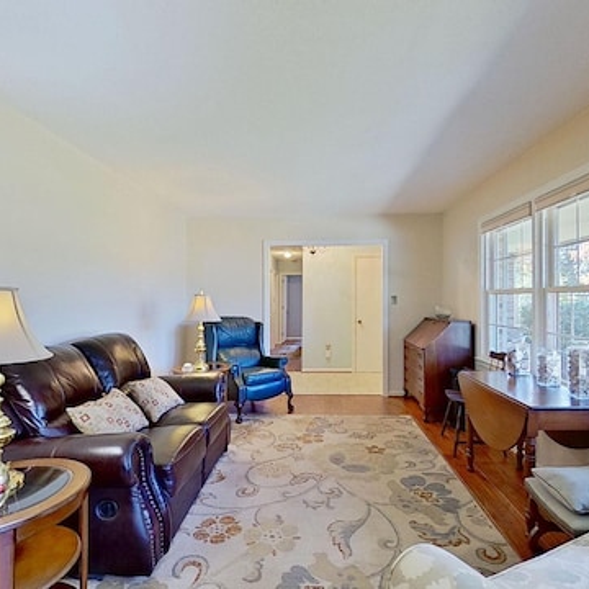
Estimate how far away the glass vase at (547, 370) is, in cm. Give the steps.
Edge pixels: (547, 350), (547, 387)
True size ≈ 24.0 cm
Size in the image = 387 - 350 = 37 px
Focal length ≈ 420 px
Distance from the camera = focal length · true size / size in the image = 420 · 24.0 / 37 = 272.4 cm
